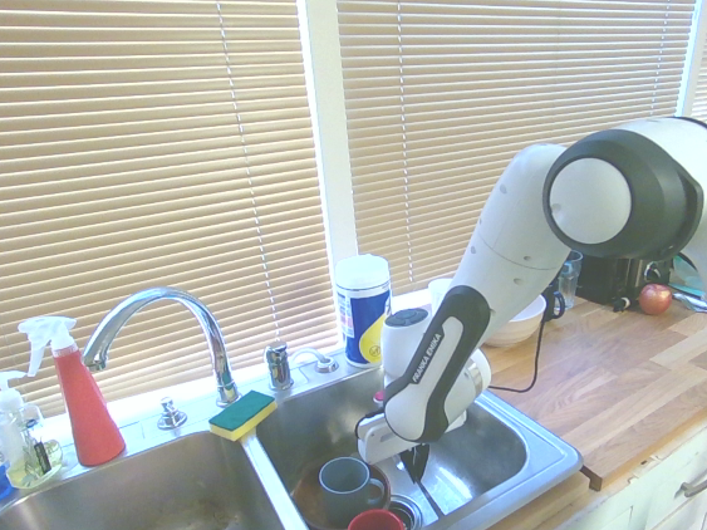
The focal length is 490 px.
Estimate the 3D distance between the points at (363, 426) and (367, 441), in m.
0.03
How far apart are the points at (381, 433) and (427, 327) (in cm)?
20.6
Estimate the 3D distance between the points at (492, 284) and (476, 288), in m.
0.02
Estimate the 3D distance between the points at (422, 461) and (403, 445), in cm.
7.4
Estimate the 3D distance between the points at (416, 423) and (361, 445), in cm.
20.9
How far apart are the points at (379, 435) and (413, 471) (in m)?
0.13
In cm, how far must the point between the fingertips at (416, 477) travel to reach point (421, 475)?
1.8
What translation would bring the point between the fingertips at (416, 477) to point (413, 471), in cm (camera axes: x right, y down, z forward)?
-0.6, -2.1, -2.6
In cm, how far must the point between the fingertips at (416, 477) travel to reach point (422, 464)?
4.2
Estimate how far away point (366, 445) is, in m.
0.80
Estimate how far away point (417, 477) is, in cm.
89.7
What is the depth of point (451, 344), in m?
0.58
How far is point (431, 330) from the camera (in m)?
0.59
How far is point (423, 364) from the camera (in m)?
0.61
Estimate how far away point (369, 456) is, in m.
0.81
